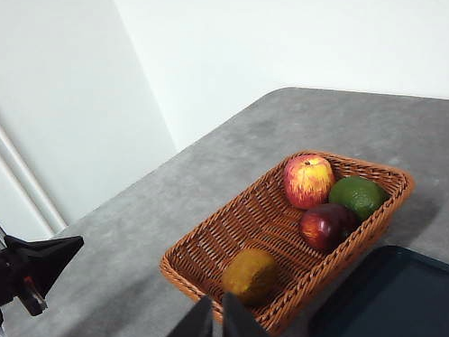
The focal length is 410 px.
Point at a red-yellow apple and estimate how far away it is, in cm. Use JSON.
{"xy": [307, 180], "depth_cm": 54.1}
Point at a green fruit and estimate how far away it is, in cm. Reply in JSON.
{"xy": [358, 195], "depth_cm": 49.1}
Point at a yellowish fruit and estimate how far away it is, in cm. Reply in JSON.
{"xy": [249, 276], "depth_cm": 46.3}
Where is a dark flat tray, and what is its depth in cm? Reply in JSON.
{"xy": [411, 332], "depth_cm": 39.7}
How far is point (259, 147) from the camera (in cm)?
80.2
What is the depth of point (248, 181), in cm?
71.5
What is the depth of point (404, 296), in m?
0.432
